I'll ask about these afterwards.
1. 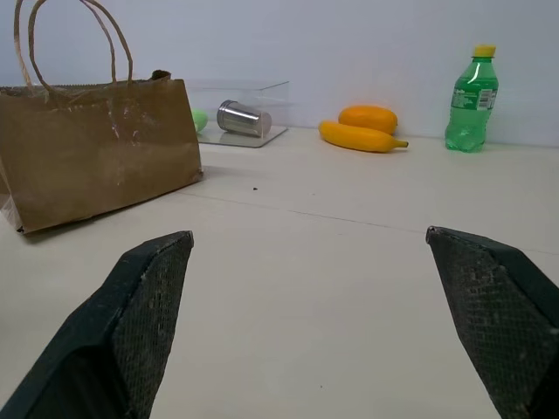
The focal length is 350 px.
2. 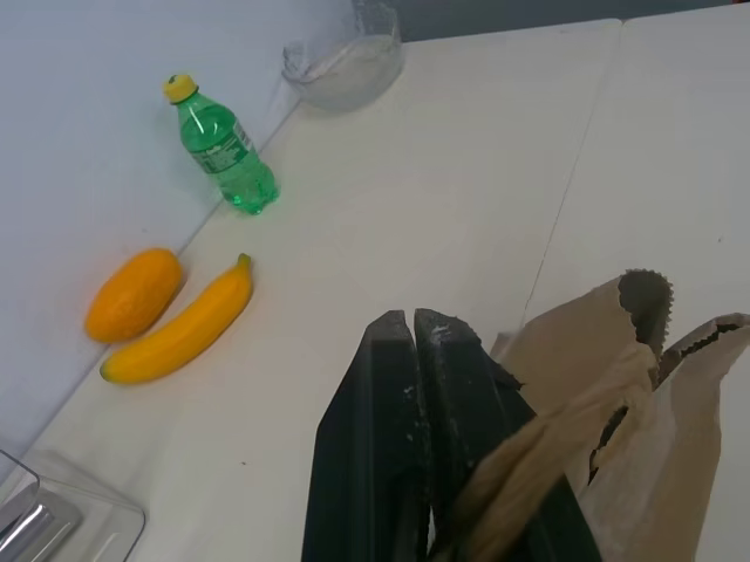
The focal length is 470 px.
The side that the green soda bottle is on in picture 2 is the left.
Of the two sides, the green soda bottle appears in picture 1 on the right.
